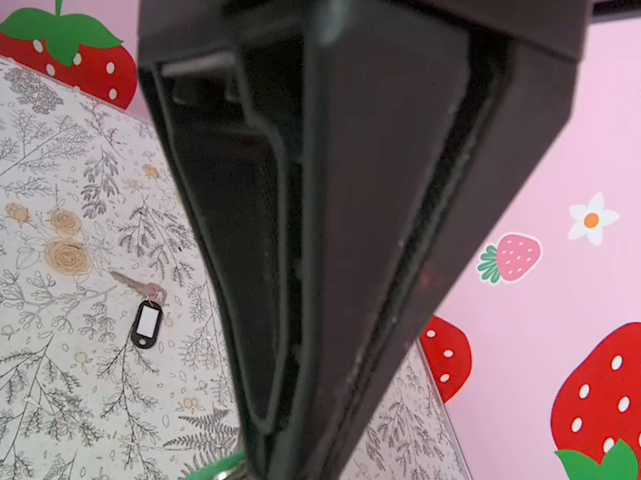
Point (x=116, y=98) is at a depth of 28.1 in.
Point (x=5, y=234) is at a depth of 17.9 in.
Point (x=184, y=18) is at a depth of 3.1 in.
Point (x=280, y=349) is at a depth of 3.3 in.
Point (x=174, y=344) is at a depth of 19.2 in.
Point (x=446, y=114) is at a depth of 2.5 in.
